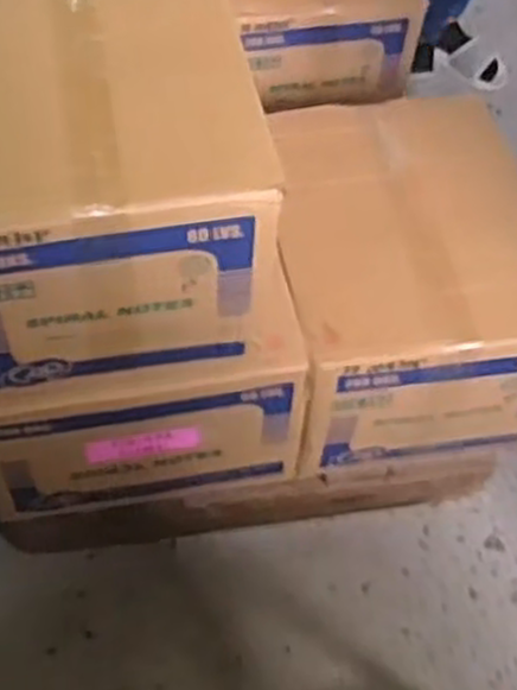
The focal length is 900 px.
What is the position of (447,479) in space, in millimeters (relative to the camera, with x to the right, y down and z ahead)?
(270, 187, 1385)

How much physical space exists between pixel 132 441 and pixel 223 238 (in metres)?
0.387

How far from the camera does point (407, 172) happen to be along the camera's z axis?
1.191 meters

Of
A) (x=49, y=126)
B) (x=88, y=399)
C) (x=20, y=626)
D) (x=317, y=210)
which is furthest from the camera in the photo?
(x=20, y=626)

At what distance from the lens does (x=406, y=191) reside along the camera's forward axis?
1.179 meters

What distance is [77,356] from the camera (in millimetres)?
955

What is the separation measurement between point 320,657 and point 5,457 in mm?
553

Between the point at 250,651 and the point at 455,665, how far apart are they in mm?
283

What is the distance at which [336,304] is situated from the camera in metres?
1.098

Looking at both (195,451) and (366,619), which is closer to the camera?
(195,451)

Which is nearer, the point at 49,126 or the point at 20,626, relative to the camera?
the point at 49,126

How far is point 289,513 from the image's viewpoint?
1.376 m

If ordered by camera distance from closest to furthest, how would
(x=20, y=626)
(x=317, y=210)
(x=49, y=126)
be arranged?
(x=49, y=126) → (x=317, y=210) → (x=20, y=626)

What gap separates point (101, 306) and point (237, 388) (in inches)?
9.61

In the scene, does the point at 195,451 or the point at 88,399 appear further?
the point at 195,451

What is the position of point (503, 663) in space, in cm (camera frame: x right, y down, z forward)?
(33.2, 42.8, 136.6)

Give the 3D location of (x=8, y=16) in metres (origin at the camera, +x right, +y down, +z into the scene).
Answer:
(-0.266, -0.350, 0.909)

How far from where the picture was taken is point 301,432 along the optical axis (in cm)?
116.4

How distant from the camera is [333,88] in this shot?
150.3 centimetres

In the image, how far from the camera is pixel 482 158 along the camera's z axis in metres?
1.199

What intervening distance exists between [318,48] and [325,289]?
1.782ft

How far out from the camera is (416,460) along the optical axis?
1346 mm

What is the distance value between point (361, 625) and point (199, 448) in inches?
15.90
